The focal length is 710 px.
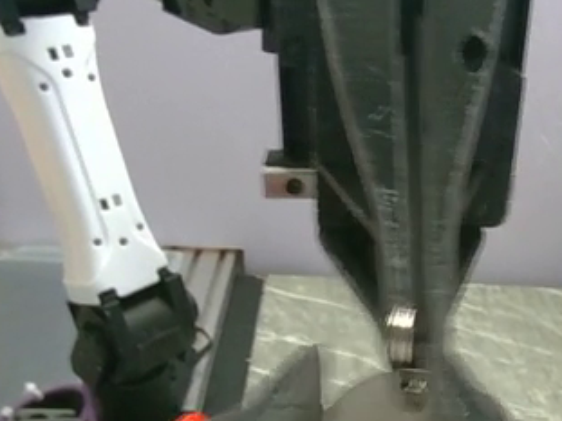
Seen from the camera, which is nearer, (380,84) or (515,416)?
(380,84)

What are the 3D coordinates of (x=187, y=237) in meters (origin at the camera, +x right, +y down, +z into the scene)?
(-0.110, 0.034, 0.888)

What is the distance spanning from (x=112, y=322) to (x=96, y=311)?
15 mm

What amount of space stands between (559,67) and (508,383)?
1.130 feet

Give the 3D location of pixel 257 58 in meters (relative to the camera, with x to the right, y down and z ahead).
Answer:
(-0.022, -0.159, 0.779)

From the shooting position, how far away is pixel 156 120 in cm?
82.2

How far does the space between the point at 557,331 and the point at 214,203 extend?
0.423 meters

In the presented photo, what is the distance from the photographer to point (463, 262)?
0.655 feet

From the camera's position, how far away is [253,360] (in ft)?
2.342

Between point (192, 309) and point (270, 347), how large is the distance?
0.176 m

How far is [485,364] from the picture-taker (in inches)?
27.53

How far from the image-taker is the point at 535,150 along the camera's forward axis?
2.593ft

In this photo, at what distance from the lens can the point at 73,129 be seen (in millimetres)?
517

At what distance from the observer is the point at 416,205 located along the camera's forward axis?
0.163 metres

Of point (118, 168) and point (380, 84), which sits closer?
point (380, 84)

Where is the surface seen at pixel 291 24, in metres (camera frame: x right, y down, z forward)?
(0.004, -0.050, 0.197)

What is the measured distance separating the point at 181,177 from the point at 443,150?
2.301 ft

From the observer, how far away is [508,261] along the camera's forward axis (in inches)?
33.74

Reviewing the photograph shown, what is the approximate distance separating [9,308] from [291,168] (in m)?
0.635

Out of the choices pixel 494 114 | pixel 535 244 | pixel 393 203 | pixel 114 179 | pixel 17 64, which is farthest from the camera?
pixel 535 244

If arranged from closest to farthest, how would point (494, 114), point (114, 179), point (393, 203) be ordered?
1. point (393, 203)
2. point (494, 114)
3. point (114, 179)

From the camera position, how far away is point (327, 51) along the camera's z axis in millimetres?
178

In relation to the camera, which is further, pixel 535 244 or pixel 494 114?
pixel 535 244
